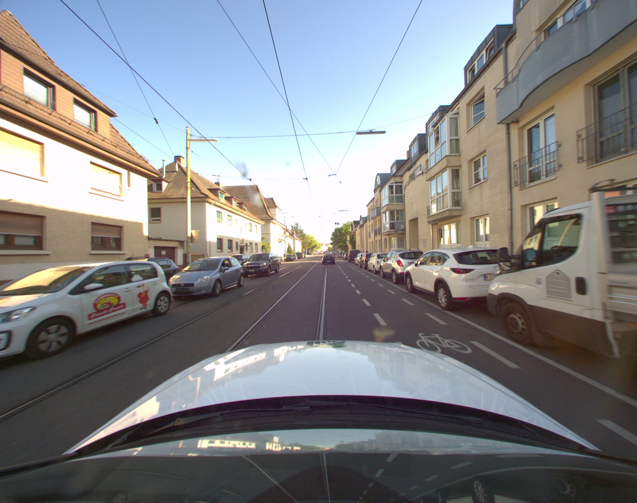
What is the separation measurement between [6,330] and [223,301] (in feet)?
14.5

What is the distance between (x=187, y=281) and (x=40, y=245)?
7.14 metres

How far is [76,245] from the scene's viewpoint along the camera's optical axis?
10888mm

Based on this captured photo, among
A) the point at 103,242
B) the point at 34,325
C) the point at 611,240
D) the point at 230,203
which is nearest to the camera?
the point at 611,240

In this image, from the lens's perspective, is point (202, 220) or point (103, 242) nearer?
point (103, 242)

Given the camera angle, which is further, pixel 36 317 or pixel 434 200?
pixel 434 200

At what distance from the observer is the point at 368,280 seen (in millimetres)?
12651

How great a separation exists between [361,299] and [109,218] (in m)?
13.8

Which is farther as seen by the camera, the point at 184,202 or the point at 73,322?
the point at 184,202

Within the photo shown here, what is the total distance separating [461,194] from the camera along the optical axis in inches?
479

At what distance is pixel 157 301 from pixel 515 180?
12.0 metres

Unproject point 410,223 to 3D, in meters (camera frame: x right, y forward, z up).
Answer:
(7.52, 20.58, 2.23)

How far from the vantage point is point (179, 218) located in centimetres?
2267

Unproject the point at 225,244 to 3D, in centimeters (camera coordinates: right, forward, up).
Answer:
(-1091, 2679, 69)

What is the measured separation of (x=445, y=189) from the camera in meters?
12.8

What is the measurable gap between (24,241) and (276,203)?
4759 centimetres

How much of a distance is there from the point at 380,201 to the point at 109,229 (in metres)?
26.0

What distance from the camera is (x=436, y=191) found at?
44.9 feet

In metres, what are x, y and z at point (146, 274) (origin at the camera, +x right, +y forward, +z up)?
(-4.33, 5.84, -0.59)

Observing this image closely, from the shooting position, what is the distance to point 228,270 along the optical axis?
9894 mm

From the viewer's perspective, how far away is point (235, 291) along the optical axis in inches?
383

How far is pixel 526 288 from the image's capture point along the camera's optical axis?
3804 mm

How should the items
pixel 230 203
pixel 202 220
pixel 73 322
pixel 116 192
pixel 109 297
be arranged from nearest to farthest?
pixel 73 322 → pixel 109 297 → pixel 116 192 → pixel 202 220 → pixel 230 203
